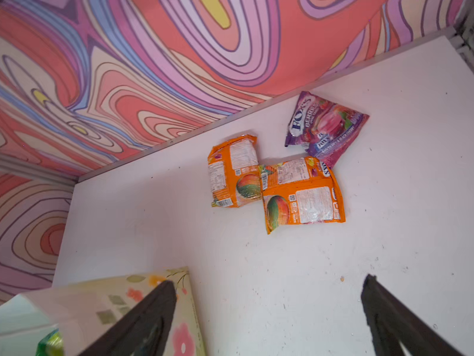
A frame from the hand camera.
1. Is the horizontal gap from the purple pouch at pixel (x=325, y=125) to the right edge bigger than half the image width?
No.
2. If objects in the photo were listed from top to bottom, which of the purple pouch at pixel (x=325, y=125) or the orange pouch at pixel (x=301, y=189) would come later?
The orange pouch.
